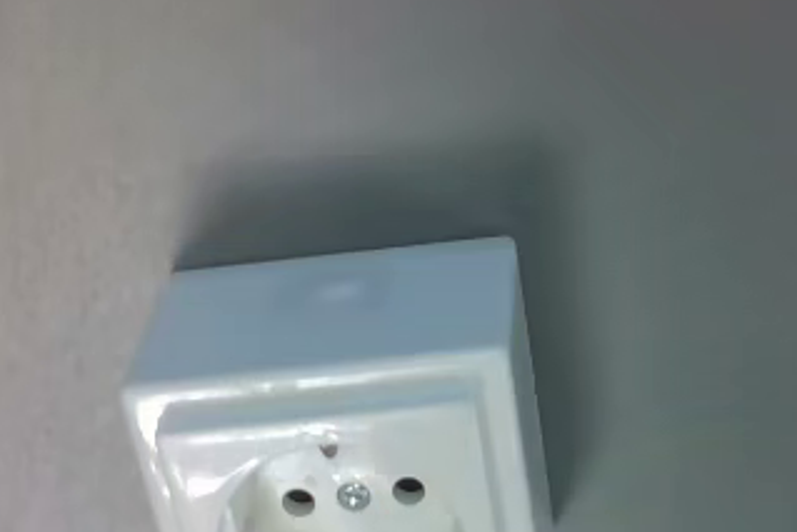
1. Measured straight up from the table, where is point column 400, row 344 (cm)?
Its height is 3.8 centimetres.
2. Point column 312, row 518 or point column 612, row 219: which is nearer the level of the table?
Point column 612, row 219 is lower.
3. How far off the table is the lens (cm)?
It's 25.8 centimetres up.
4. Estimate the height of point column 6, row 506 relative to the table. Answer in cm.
Its height is 0.0 centimetres.
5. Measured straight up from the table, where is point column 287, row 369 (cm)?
It's 4.2 centimetres up.
